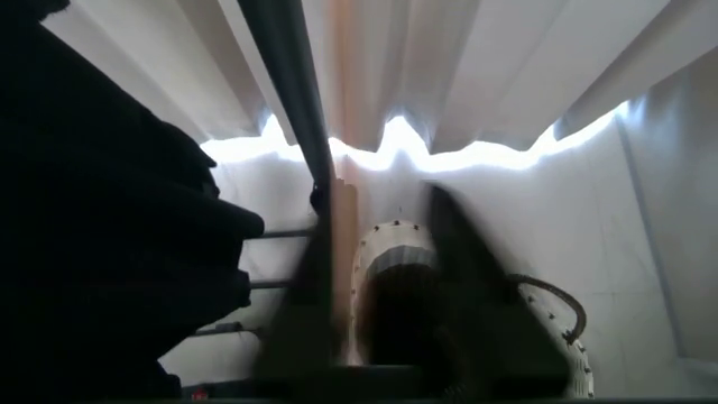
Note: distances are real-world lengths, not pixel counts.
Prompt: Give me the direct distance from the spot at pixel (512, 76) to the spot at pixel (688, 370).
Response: Straight line: 948 mm.

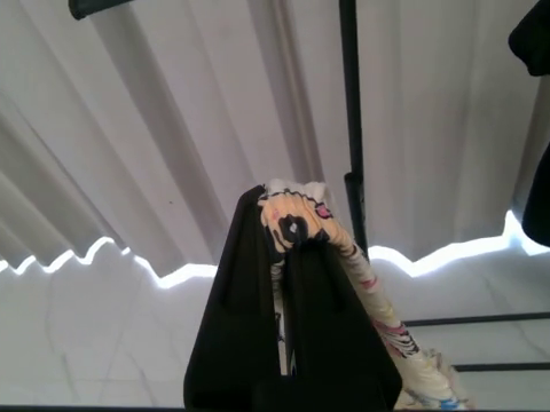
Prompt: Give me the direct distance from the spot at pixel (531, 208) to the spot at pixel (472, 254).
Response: Straight line: 481 mm.

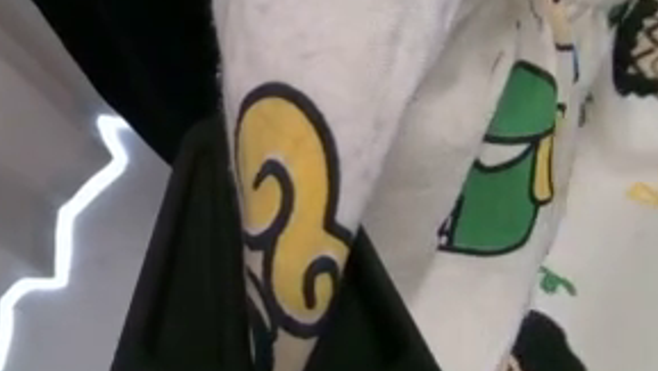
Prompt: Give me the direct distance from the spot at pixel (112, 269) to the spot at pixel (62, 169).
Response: Straight line: 213 mm.

